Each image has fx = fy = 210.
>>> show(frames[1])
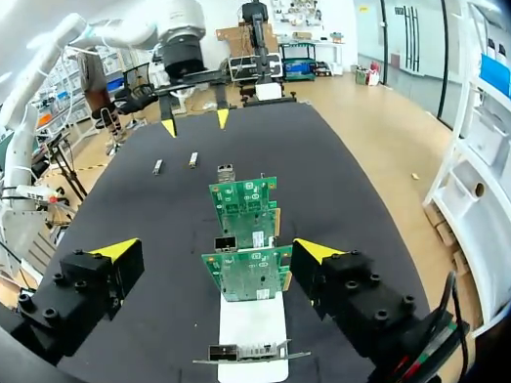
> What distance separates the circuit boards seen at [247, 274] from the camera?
That's 16.3 cm.
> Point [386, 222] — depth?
It's roughly 30.4 cm from the lens.
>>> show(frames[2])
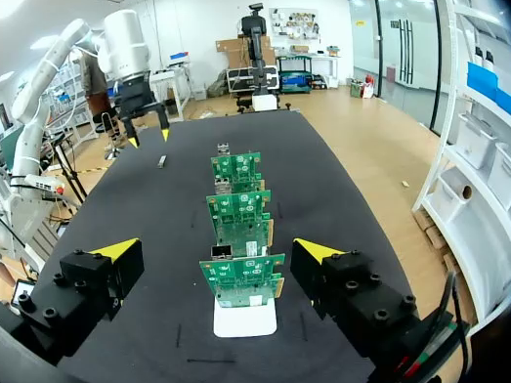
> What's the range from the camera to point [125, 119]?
Around 40.4 cm.
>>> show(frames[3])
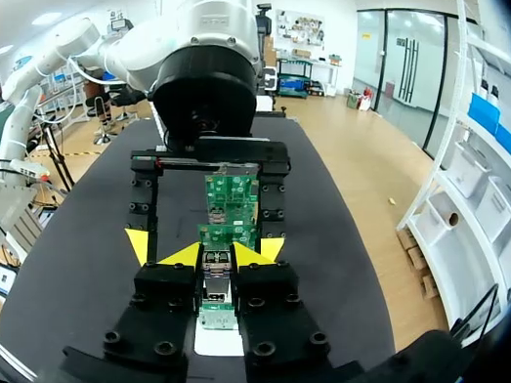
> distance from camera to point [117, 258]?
It's about 28.5 cm away.
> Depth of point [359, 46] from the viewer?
About 323.7 cm.
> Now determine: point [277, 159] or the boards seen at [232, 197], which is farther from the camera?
It's the boards seen at [232, 197].
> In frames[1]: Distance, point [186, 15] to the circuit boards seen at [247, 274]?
I'd say 41.3 cm.
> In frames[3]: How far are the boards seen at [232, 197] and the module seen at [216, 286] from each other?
About 15.7 cm apart.
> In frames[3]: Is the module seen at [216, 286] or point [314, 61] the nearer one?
The nearer one is the module seen at [216, 286].
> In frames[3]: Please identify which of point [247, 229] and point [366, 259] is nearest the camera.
Point [247, 229] is closer.
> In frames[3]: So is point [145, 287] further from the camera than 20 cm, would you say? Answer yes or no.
no
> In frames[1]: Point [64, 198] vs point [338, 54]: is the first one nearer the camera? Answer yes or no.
yes
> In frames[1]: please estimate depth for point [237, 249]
14.0 cm.
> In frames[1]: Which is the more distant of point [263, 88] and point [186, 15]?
Probably point [263, 88].
